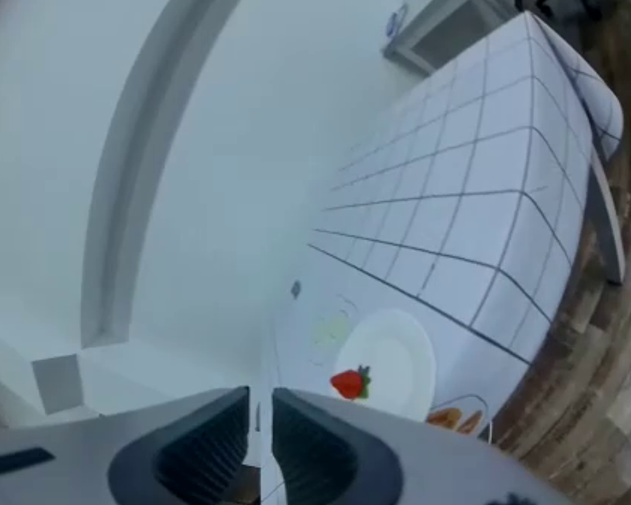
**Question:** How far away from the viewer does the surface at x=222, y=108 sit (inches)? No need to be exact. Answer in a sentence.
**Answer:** The camera is 26 in from the surface at x=222, y=108.

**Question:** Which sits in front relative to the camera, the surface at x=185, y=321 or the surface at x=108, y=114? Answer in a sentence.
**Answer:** I'd say the surface at x=108, y=114.

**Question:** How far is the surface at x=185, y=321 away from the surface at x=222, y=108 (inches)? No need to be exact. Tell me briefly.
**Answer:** Just about 31 in.

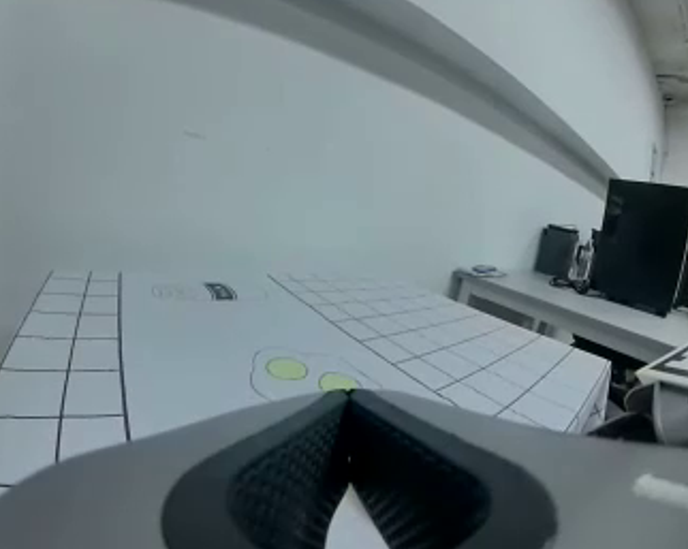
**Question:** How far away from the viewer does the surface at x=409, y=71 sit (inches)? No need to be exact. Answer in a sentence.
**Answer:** The camera is 33 in from the surface at x=409, y=71.

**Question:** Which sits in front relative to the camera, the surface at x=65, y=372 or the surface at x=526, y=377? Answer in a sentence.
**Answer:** I'd say the surface at x=65, y=372.

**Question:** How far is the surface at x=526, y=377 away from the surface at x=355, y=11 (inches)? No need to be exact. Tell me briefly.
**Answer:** Just about 35 in.

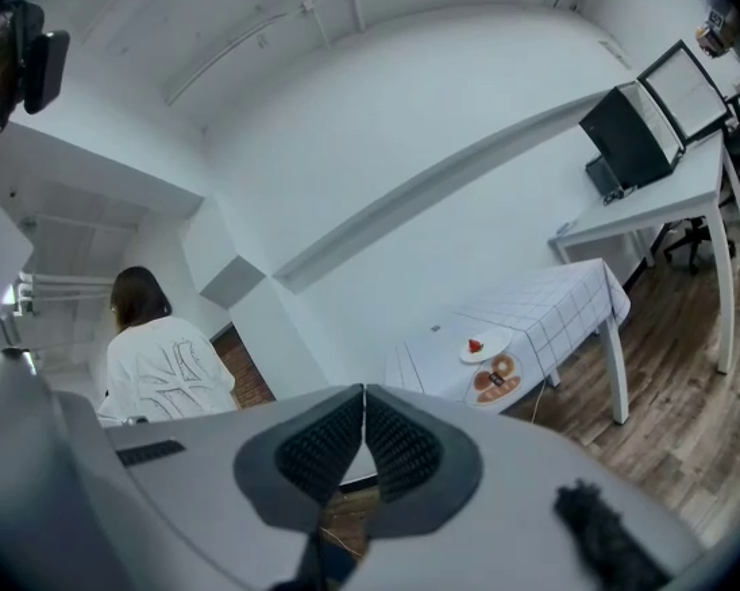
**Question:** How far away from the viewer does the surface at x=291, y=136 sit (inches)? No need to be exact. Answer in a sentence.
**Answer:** The camera is 42 in from the surface at x=291, y=136.

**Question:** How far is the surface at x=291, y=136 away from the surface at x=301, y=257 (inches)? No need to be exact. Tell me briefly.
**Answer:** Just about 32 in.

